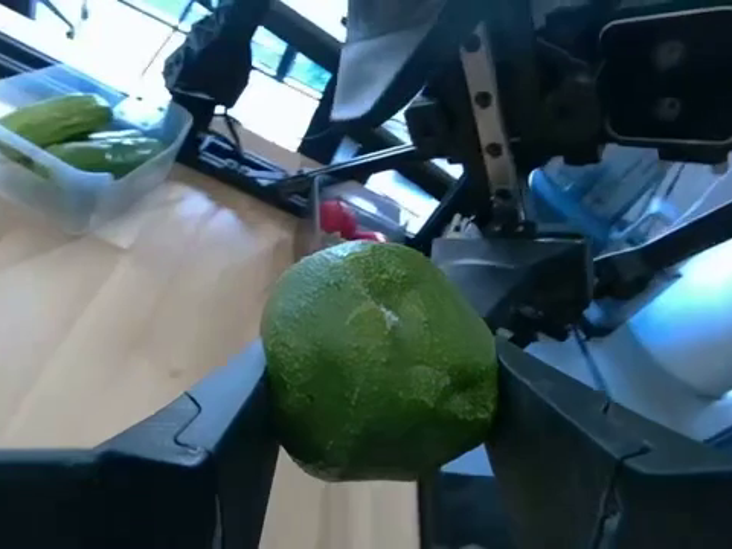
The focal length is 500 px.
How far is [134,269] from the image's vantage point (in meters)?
0.463

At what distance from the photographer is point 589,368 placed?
244.2 centimetres

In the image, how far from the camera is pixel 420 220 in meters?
0.751

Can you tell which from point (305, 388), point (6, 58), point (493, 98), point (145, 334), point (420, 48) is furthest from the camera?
point (6, 58)

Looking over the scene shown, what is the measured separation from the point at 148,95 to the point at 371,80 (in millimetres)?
554

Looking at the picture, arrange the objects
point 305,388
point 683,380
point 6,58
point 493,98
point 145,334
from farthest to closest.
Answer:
point 683,380
point 6,58
point 145,334
point 493,98
point 305,388

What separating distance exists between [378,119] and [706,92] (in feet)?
0.375

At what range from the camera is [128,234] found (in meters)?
0.489

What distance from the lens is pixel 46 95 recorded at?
49.2 centimetres

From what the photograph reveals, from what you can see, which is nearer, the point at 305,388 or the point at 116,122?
the point at 305,388

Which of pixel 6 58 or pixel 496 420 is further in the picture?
pixel 6 58

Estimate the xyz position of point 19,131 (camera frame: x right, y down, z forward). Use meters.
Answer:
(-0.301, -0.124, 0.405)

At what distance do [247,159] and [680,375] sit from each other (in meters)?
2.920

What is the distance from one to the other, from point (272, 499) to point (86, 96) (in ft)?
1.377

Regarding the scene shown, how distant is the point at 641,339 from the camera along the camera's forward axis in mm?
2932

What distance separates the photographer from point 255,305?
20.18 inches

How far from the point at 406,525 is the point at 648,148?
0.360 m

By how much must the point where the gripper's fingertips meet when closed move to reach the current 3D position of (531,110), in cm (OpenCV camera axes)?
(5.8, -8.0, 7.4)

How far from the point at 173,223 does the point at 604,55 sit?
464 millimetres

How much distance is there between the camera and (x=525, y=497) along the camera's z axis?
0.086 metres

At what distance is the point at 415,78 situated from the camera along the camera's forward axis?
5.02 inches

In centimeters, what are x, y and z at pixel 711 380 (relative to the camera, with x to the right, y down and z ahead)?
(182.3, 56.3, 273.2)

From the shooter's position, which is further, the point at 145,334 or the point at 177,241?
the point at 177,241

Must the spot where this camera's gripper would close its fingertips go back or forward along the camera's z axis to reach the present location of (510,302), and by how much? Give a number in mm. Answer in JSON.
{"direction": "forward", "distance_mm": 71}

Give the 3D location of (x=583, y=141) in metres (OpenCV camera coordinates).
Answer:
(0.079, -0.049, 0.187)

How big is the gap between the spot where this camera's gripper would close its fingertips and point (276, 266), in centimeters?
47.9

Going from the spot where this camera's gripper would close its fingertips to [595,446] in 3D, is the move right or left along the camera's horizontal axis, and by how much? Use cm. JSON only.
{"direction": "right", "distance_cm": 2.8}
